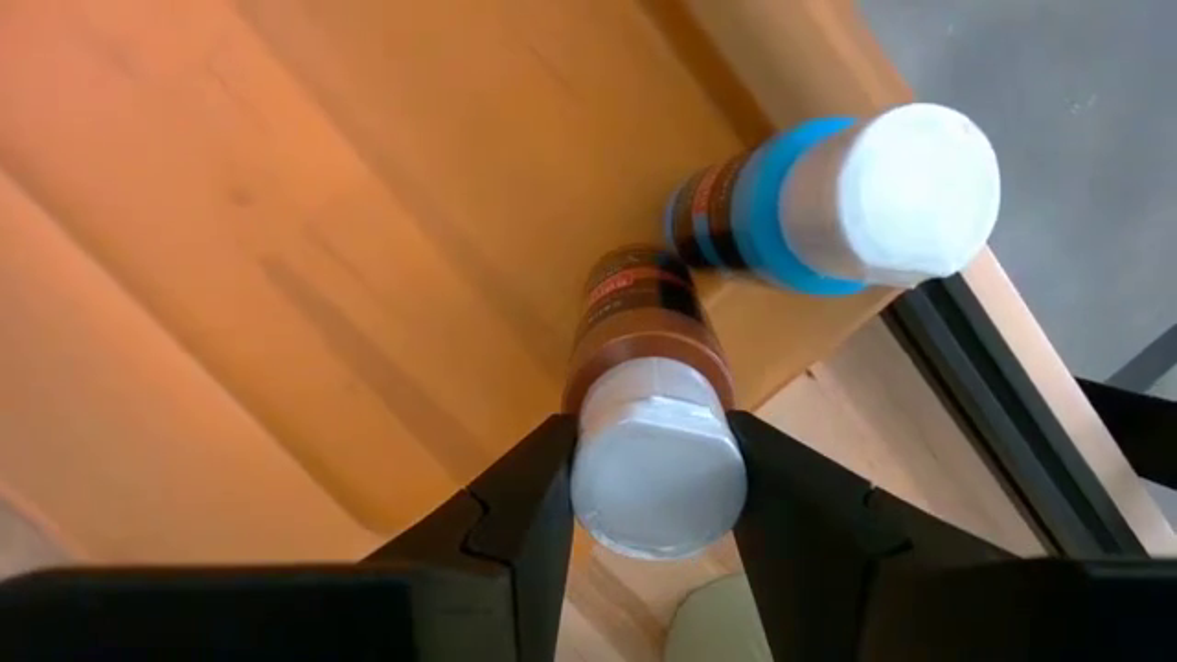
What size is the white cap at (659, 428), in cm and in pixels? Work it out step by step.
Physical span ≈ 3.3 cm
Endpoints: (659, 357), (659, 558)
Apparent span = 558 − 357 = 201 px
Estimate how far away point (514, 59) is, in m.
0.17
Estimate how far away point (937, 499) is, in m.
0.21
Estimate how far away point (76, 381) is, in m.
0.17
